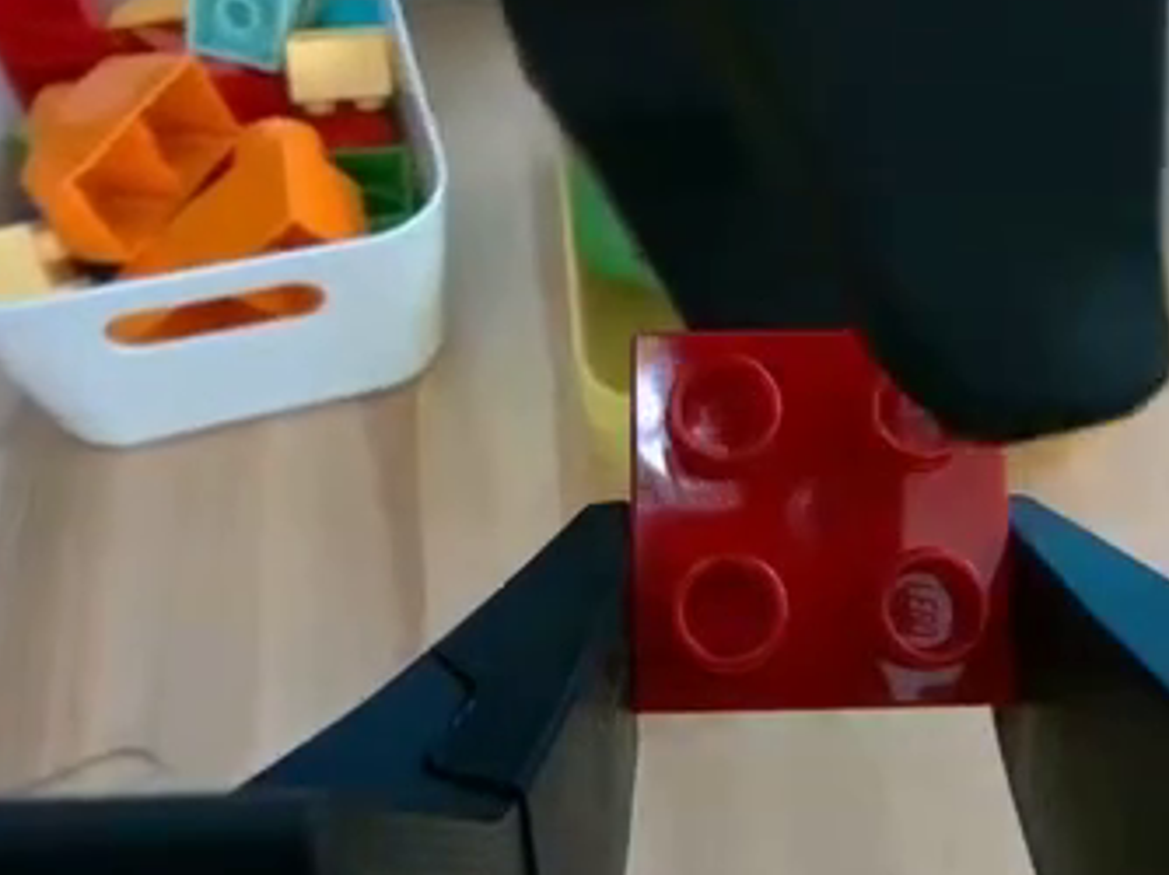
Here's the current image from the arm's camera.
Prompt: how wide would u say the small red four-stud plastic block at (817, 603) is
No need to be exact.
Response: 3 centimeters.

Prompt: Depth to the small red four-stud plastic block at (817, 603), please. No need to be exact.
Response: 9 centimeters.

